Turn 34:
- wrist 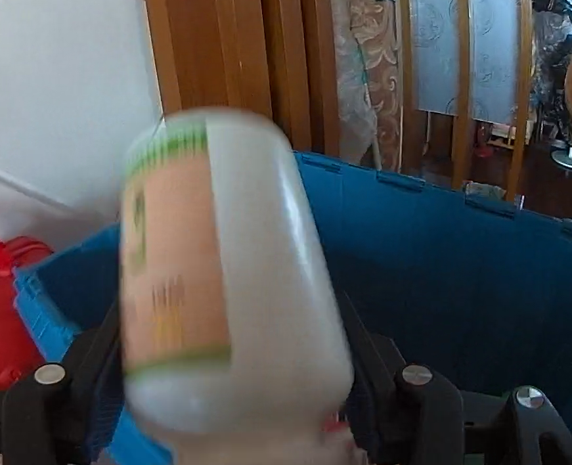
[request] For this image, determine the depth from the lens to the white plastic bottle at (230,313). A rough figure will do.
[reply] Depth: 8 cm.
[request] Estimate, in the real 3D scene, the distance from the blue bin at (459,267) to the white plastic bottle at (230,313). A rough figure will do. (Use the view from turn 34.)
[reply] It's about 44 cm.
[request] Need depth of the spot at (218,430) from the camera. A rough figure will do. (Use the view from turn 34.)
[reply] It's 7 cm away.
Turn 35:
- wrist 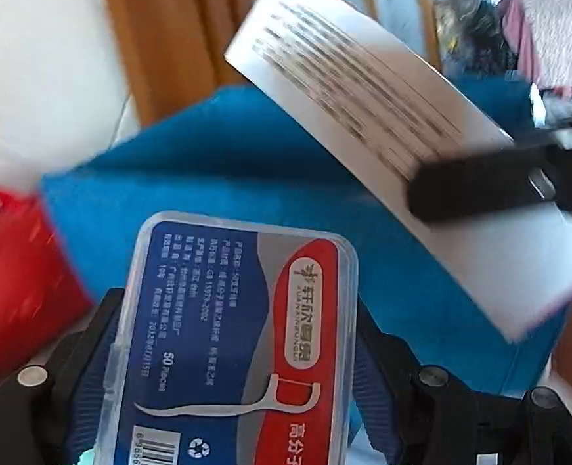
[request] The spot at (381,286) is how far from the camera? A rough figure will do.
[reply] The spot at (381,286) sits about 26 cm away.
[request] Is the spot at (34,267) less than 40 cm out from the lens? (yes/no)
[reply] no
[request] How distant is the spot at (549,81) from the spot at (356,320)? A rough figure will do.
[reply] Best guess: 365 cm.
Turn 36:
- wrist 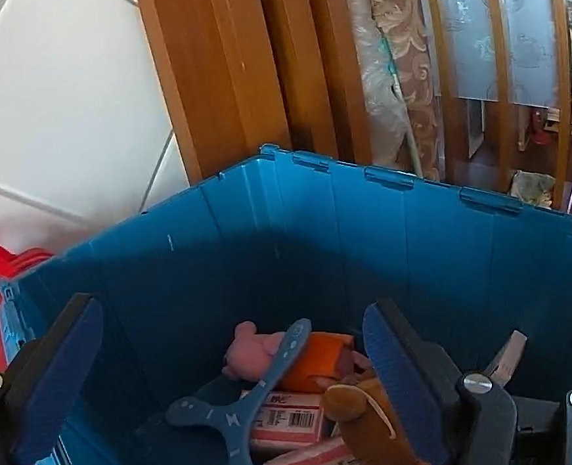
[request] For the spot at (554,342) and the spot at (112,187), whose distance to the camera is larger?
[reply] Farther: the spot at (112,187)
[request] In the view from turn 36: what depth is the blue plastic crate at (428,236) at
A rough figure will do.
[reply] The blue plastic crate at (428,236) sits about 41 cm away.
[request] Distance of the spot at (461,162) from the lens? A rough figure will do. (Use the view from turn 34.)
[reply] Maybe 137 cm.
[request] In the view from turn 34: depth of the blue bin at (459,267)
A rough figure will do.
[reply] Roughly 46 cm.
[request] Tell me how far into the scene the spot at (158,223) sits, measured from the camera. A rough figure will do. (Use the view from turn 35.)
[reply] Looks like 10 cm.
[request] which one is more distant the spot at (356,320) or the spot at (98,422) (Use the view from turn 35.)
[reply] That's the spot at (356,320).
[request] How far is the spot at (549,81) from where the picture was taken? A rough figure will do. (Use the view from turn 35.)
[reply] Depth: 270 cm.
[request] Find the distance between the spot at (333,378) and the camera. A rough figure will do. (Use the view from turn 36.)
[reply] I'd estimate 47 cm.
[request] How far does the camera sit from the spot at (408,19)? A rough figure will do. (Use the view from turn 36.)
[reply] 98 cm.
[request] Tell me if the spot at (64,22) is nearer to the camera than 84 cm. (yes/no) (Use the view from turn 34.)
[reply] yes
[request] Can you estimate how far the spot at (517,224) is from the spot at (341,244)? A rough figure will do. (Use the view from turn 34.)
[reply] Just about 25 cm.
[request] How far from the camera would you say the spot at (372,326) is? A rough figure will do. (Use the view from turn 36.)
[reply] About 11 cm from the camera.
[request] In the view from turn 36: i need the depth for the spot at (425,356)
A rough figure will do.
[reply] The depth is 9 cm.
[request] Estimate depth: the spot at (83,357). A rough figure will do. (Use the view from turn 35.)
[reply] 8 cm.
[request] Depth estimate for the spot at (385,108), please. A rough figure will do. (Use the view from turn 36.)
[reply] It's roughly 101 cm from the lens.
